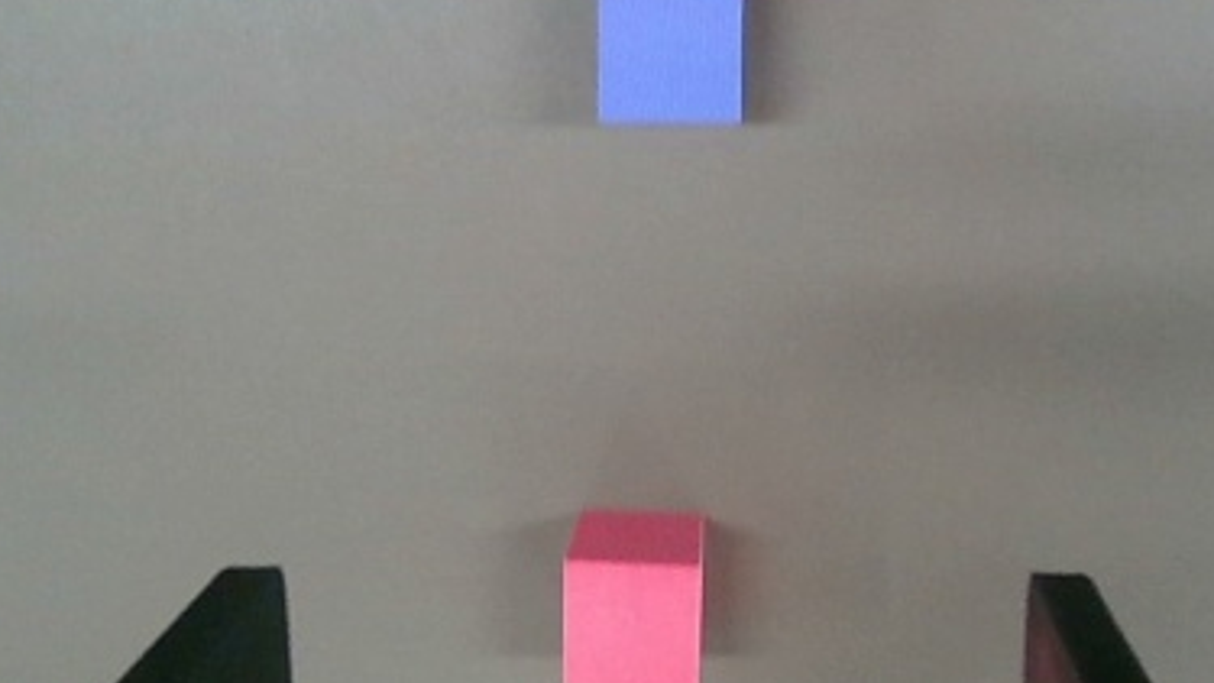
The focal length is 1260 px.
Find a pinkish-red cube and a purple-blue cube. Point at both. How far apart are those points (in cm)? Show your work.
Pinkish-red cube: pixel (632, 603), depth: about 55.8 cm
Purple-blue cube: pixel (674, 53), depth: about 52.6 cm
Difference in the image plane: about 24.3 cm
Depth difference = 55.8 - 52.6 = 3.2 cm
Total distance = sqrt(difference in the image plane^2 + depth difference^2) = sqrt(24.3^2 + 3.2^2) = 24.5 cm
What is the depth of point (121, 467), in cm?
60.5
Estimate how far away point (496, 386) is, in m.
0.602
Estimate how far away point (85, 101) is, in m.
0.583
